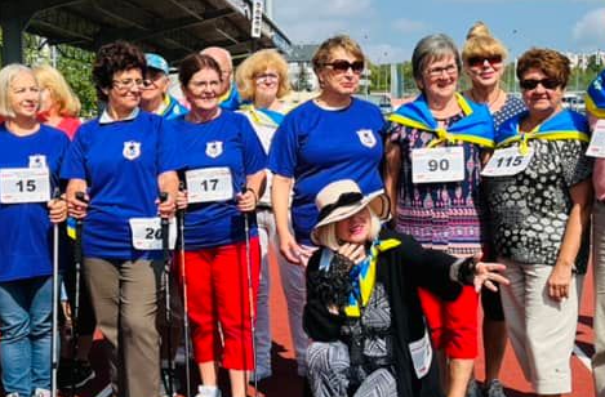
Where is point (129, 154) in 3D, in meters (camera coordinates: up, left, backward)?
(0.23, 0.90, -4.40)

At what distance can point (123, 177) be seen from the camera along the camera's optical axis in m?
4.39

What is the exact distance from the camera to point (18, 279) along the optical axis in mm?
4518

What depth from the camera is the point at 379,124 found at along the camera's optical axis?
14.8ft

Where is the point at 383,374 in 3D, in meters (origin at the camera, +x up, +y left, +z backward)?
(-0.82, -0.37, -4.05)

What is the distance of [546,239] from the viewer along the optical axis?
13.1 ft

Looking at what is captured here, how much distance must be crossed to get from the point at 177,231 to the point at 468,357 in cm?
166

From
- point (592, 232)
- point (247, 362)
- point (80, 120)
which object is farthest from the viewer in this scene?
point (80, 120)

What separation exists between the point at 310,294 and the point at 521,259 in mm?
995

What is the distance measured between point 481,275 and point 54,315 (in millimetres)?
2278

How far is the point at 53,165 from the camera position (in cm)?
456

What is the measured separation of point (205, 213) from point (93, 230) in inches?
23.7

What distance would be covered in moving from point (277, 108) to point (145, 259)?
203 cm

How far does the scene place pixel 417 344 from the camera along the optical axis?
410 cm

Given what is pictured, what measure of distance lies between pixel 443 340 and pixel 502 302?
14.6 inches

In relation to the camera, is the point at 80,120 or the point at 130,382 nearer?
the point at 130,382

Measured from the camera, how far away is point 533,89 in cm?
396

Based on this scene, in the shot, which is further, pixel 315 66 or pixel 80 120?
pixel 80 120

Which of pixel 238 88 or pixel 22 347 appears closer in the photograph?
pixel 22 347

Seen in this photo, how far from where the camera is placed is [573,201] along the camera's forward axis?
3972 millimetres

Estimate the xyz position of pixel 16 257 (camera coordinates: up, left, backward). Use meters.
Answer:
(-0.32, 1.54, -4.51)

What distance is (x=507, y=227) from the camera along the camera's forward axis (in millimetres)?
4088

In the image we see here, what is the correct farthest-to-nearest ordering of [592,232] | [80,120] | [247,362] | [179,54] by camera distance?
[179,54], [80,120], [247,362], [592,232]
